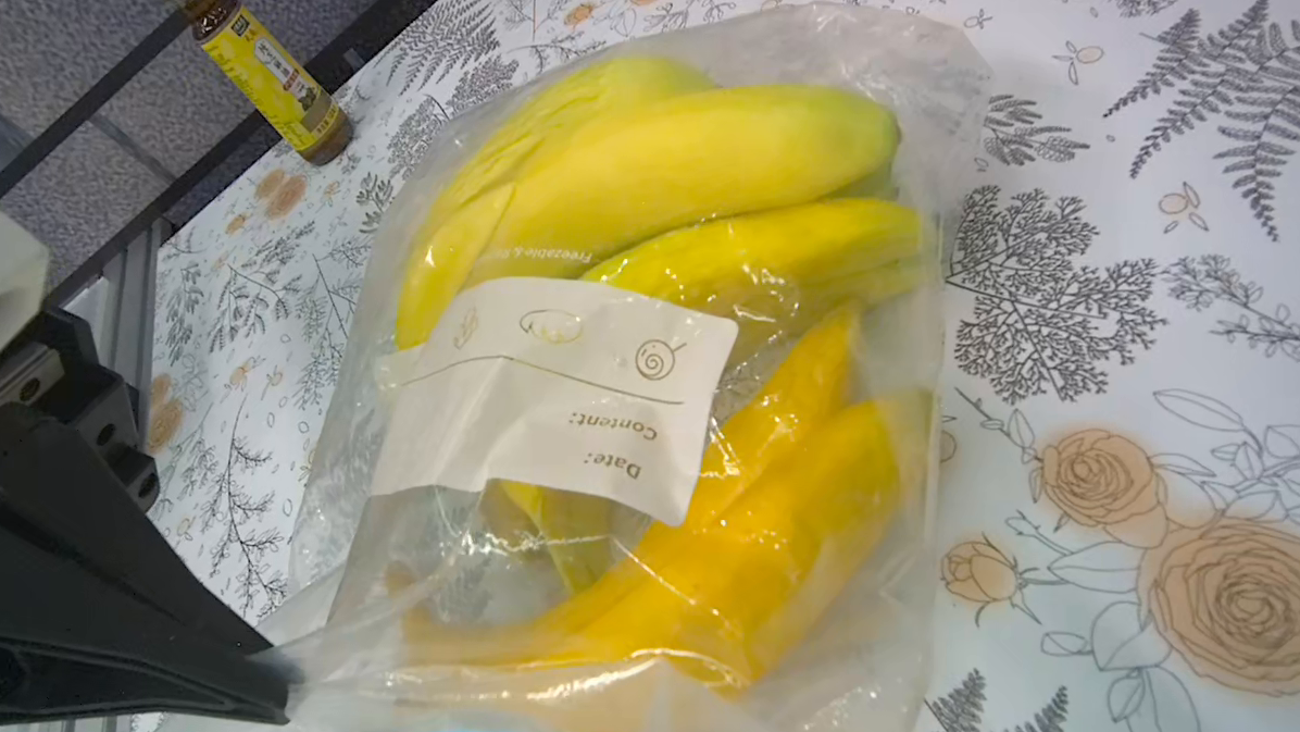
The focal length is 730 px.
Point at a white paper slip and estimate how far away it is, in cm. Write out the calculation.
Pixel: (558, 386)
Endpoints: (546, 485), (567, 281)
Size in pixels = √((567 - 546)² + (485 - 281)²) = 205 px
True size ≈ 5.1 cm
Depth = focal length · true size / size in pixels = 730 · 5.1 / 205 = 18.2 cm
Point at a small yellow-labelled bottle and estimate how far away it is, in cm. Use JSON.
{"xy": [297, 106], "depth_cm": 50.4}
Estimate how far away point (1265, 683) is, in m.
0.165
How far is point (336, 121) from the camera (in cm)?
52.7
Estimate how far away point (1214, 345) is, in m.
0.203
